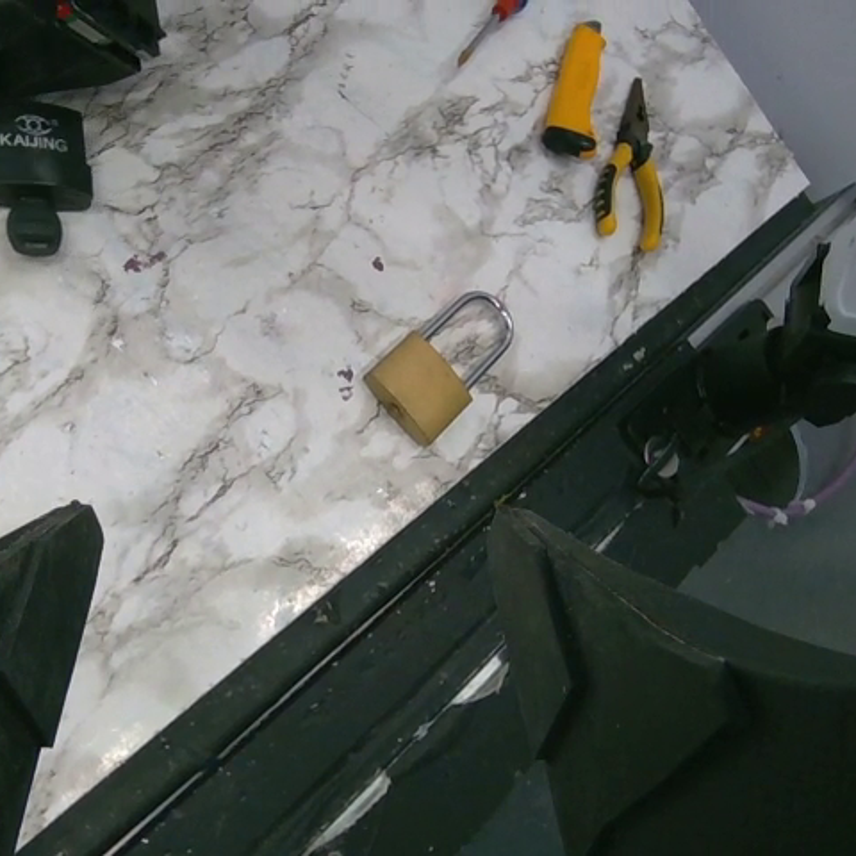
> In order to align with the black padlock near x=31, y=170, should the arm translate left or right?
Left
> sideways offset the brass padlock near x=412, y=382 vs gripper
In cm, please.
5.8 cm to the right
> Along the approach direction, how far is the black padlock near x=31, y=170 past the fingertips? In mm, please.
About 242 mm
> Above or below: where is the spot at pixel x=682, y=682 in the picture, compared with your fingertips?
Below
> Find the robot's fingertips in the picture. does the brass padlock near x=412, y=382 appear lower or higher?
Higher
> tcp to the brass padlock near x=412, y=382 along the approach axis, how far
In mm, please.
About 208 mm
